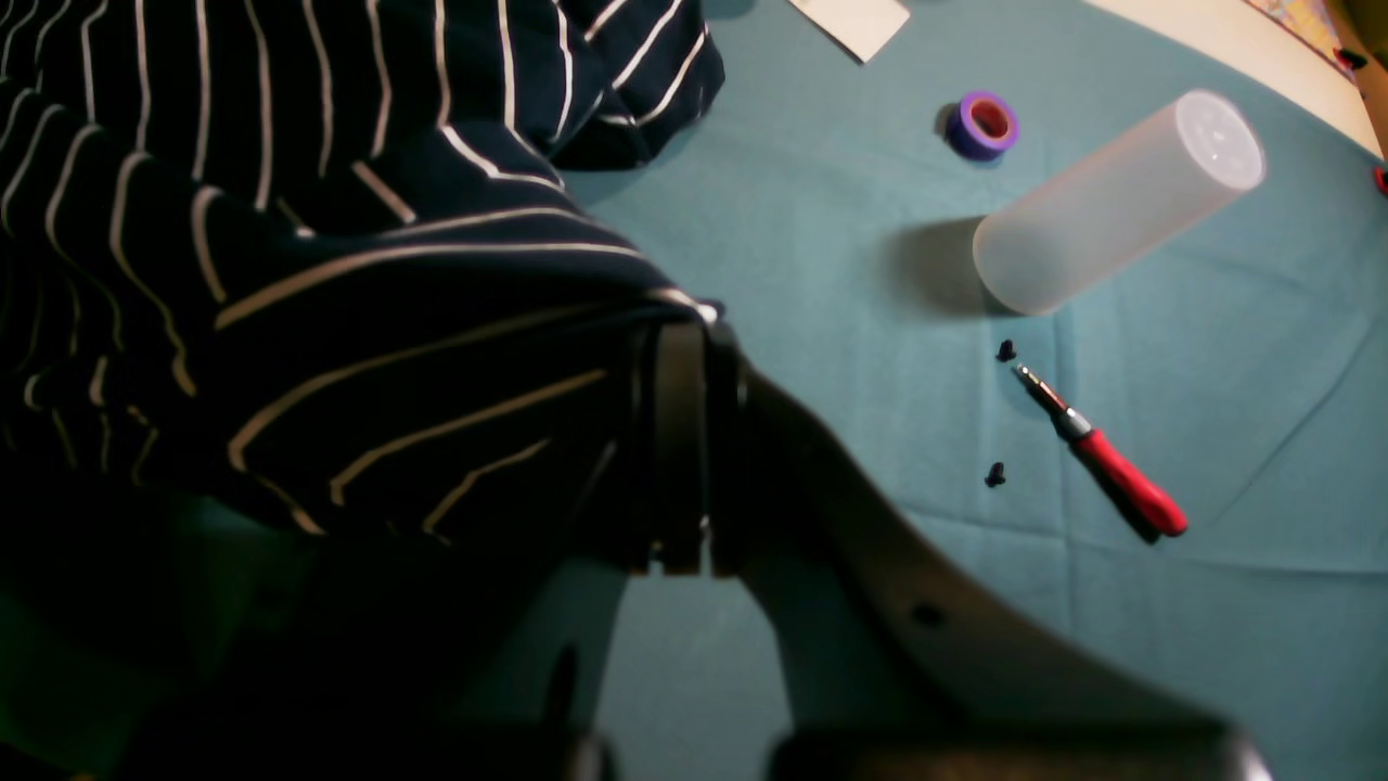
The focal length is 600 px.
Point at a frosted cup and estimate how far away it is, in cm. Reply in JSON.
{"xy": [1183, 164], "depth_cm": 30.9}
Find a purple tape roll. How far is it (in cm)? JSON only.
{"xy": [980, 128], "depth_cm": 45.5}
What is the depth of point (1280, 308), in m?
0.510
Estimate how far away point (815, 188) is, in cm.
39.4
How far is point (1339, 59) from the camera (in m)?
0.688
